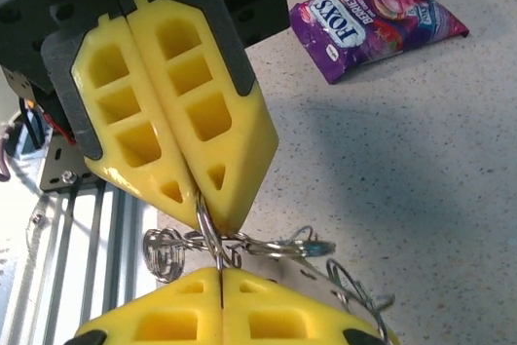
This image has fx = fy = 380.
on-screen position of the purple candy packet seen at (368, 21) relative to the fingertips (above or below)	Above.
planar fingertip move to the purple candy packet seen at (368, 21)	Right by 16.5 centimetres, then up by 1.0 centimetres.
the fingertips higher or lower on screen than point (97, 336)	Higher.
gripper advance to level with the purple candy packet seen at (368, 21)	37.4 centimetres.
